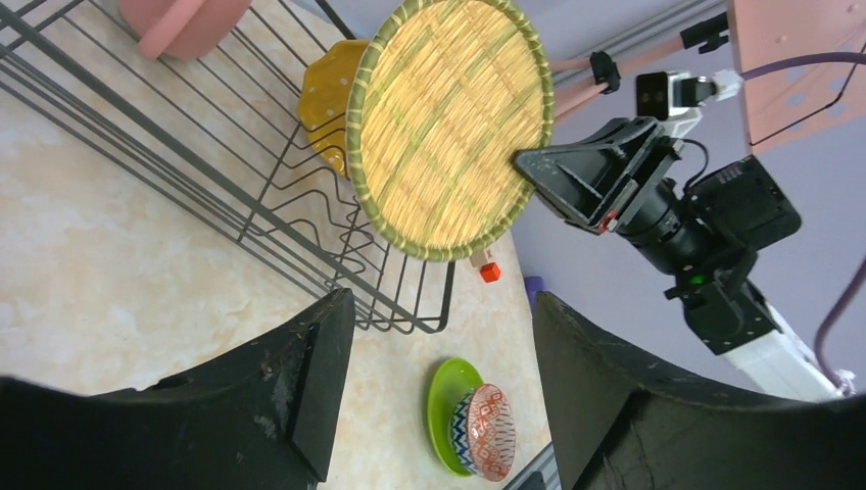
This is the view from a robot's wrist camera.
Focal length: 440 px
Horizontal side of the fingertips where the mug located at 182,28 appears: left
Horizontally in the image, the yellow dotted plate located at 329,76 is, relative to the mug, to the right.
